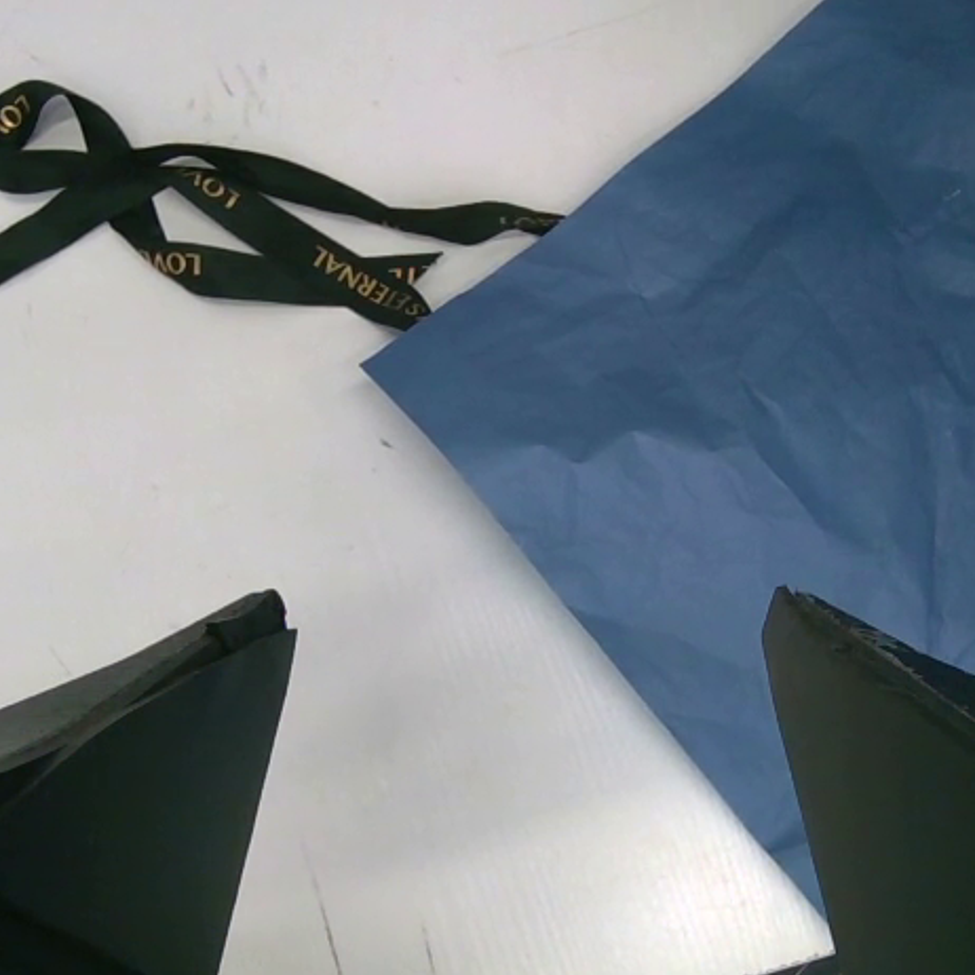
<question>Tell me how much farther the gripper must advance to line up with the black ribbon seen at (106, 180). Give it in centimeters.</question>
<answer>30.0 centimeters</answer>
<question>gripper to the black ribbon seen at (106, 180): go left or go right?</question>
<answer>left</answer>
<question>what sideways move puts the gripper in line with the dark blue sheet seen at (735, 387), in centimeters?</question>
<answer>right by 9.0 centimeters</answer>
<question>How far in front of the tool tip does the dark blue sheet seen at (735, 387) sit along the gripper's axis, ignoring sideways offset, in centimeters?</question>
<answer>19.9 centimeters</answer>
